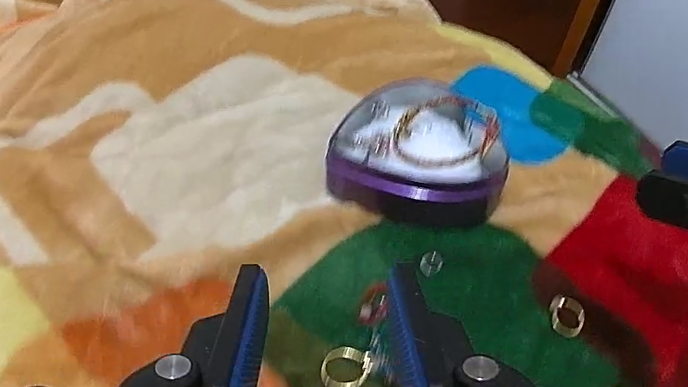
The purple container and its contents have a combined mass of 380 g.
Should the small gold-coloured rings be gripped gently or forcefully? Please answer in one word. Gently
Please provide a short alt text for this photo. A robotic gripper hovers over a colourful blanket bearing a purple container and small pieces of jewellery.
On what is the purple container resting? A multicoloured blanket
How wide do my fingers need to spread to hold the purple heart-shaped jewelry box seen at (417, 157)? ~9.8cm
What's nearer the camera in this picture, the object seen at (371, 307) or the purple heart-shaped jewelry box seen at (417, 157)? the object seen at (371, 307)
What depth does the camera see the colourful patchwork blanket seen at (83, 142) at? ~27.5cm
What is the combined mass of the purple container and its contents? The combined mass of the purple container and its contents is 380 g.
